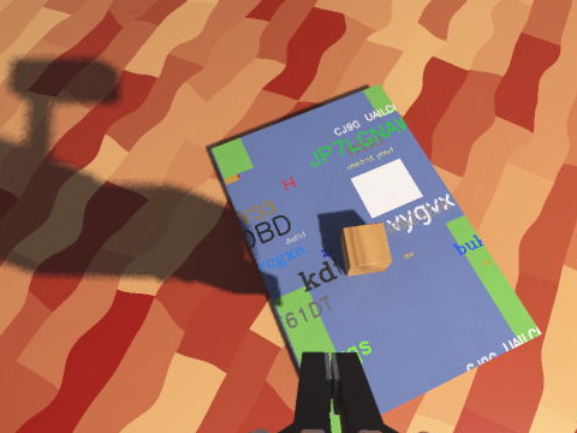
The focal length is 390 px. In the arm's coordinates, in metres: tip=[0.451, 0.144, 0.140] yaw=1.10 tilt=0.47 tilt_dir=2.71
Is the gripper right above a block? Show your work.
Block: pixel (364, 249)
Where the gripper would land: (325, 368)
Error right in the image ≈ 0.022 m
Error up in the image ≈ 0.063 m
Image right, in the arm's axes = (cos(yaw), sin(yaw)) = (cos(1.10), sin(1.10)) = (0.454, 0.891)
Image up, in the arm's axes = (-sin(yaw), cos(yaw)) = (-0.891, 0.454)
Move = error right · image right + error up · image up = 0.022 · (0.454, 0.891) + 0.063 · (-0.891, 0.454) = (-0.046, 0.048) m
Goal = tip + move = (0.451, 0.144) + (-0.046, 0.048) = (0.405, 0.192) m
Distance to move = √((-0.046)² + 0.048²) = 0.066 m
Lined up (within 0.02 m)? 0.066 ≥ 0.02, so no
